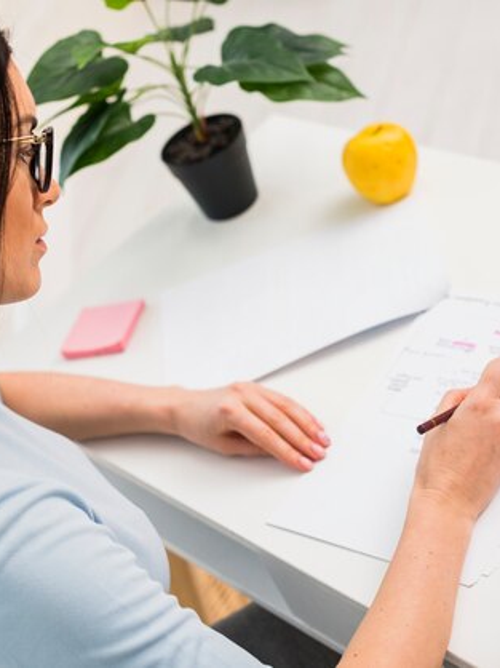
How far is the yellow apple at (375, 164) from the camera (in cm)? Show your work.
Edge pixels: (379, 122), (379, 206)
Actual size ≈ 10.9 cm
Size in pixels = 206 - 122 = 84 px
Focal length ≈ 1070 px
Depth = focal length * actual size / size in pixels = 1070 * 10.9 / 84 = 138.8 cm
